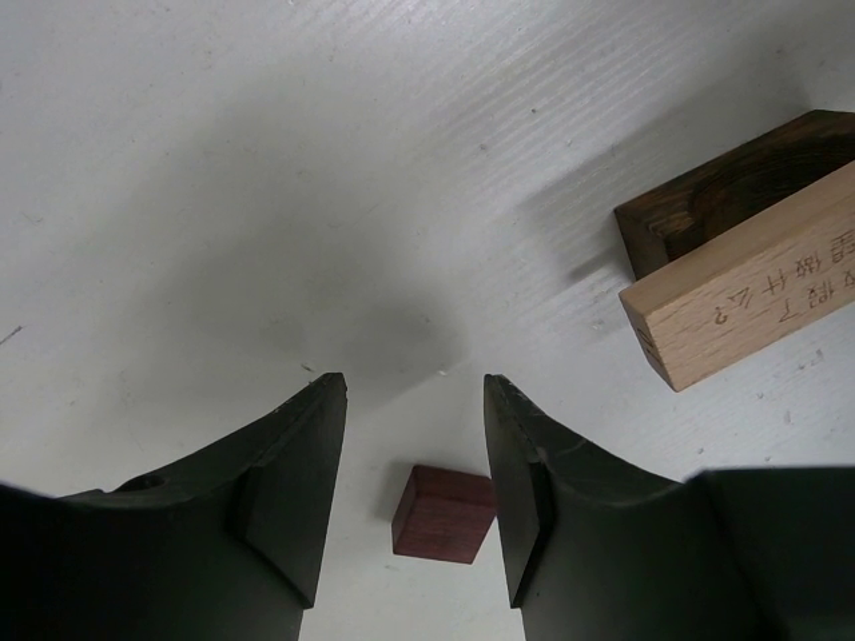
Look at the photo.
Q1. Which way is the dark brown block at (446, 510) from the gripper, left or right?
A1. right

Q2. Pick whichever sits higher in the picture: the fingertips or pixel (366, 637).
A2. the fingertips

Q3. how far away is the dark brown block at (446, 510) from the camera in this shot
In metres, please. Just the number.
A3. 0.172

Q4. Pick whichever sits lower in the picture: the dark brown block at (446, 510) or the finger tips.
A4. the dark brown block at (446, 510)

